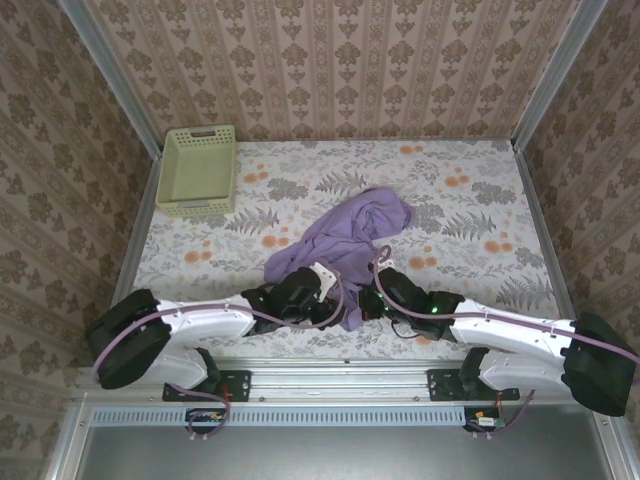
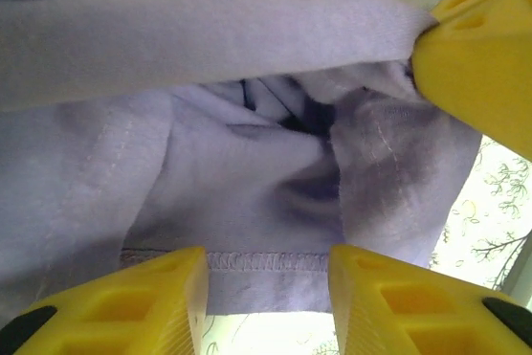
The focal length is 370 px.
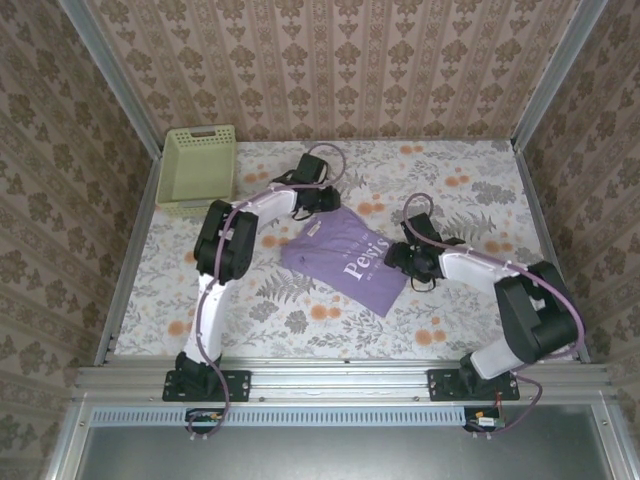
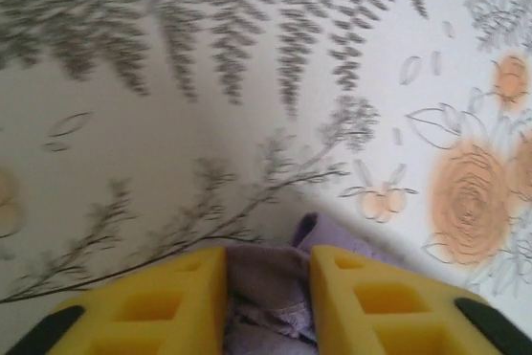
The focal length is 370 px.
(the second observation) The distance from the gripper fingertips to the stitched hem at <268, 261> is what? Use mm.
42 millimetres
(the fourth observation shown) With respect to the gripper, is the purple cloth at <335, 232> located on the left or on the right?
Right
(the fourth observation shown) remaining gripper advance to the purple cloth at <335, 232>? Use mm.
17 millimetres
